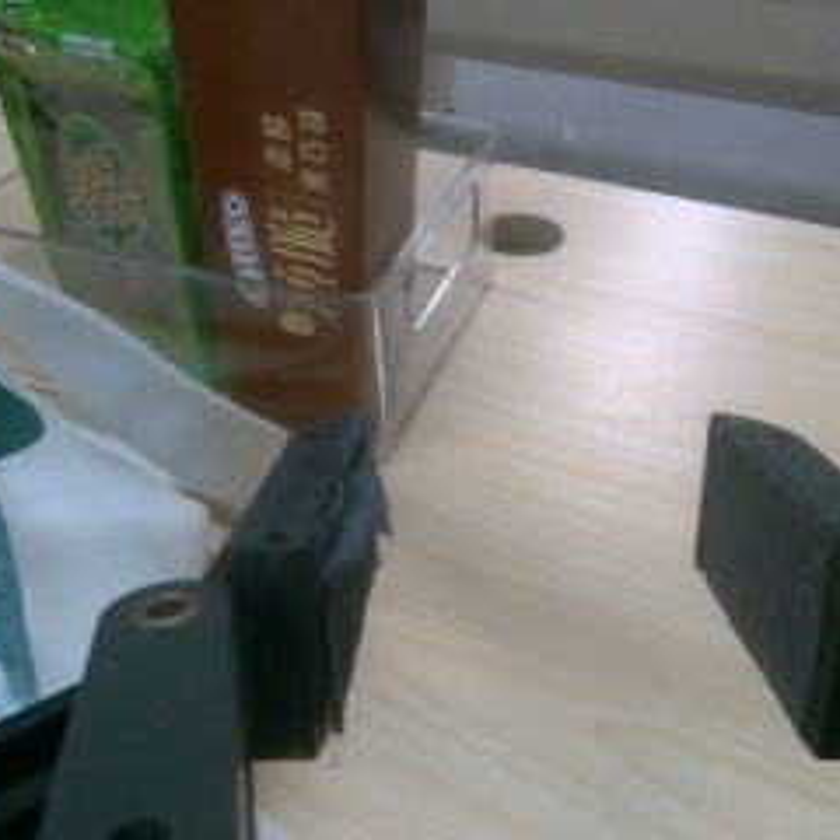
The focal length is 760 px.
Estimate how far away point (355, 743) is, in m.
0.217
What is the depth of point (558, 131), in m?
2.147
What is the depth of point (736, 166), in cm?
201.0
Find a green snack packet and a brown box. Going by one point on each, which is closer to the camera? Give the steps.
Green snack packet: pixel (78, 57), depth ≈ 24.6 cm
Brown box: pixel (302, 68), depth ≈ 19.8 cm
Comparison: 19.8 < 24.6
Answer: brown box
